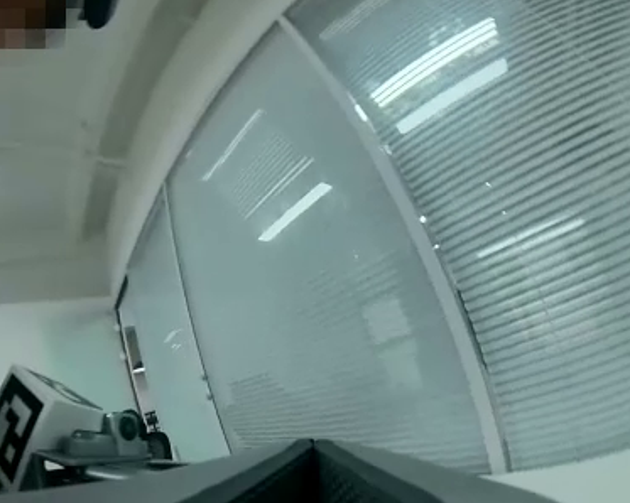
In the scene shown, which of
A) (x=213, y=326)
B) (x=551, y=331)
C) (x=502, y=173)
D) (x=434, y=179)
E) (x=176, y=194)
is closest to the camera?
(x=551, y=331)

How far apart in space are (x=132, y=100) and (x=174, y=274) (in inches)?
64.55

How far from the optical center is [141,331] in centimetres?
155.4

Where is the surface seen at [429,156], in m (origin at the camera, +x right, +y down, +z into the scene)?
(0.235, -0.206, 0.509)

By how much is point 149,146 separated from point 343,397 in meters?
1.943

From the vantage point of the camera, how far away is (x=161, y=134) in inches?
57.41

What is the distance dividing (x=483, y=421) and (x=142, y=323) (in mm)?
1931

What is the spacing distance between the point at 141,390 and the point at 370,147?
8.811 ft

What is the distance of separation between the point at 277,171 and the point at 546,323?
771mm

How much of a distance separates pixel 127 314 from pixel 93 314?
45.5 cm

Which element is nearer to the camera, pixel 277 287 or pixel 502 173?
pixel 502 173

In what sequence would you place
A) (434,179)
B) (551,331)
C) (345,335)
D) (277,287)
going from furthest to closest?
(277,287)
(345,335)
(434,179)
(551,331)

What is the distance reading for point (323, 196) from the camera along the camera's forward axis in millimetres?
672

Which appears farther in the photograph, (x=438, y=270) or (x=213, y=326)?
(x=213, y=326)

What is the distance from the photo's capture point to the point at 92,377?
1758 mm

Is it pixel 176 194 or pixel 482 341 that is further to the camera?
pixel 176 194

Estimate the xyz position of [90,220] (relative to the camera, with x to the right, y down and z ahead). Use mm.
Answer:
(-2438, -457, 2337)

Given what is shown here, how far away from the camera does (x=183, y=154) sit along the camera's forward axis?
1.238m

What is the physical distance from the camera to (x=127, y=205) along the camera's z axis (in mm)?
1844

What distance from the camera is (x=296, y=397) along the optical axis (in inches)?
25.73

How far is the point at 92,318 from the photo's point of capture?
2031 mm

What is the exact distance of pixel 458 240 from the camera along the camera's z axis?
455mm

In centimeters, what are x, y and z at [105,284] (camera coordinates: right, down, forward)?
(-223.3, 24.9, 228.9)
